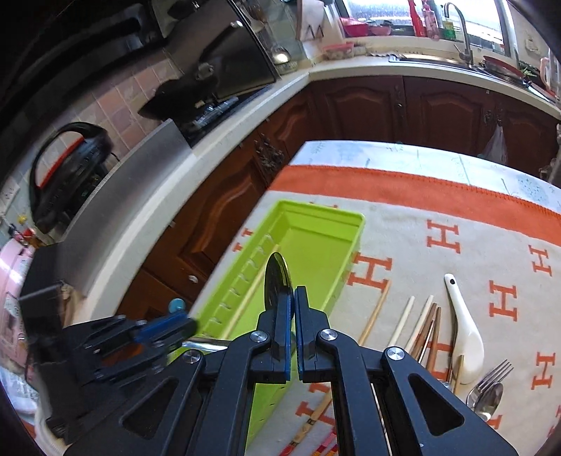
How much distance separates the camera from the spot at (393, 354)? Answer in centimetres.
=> 6.5
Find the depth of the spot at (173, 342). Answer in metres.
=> 0.145
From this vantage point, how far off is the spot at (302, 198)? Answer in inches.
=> 13.3
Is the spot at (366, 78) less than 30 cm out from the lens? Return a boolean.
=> False
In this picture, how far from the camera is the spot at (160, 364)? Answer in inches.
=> 4.6
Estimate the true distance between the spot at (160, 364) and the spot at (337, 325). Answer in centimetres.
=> 16.9
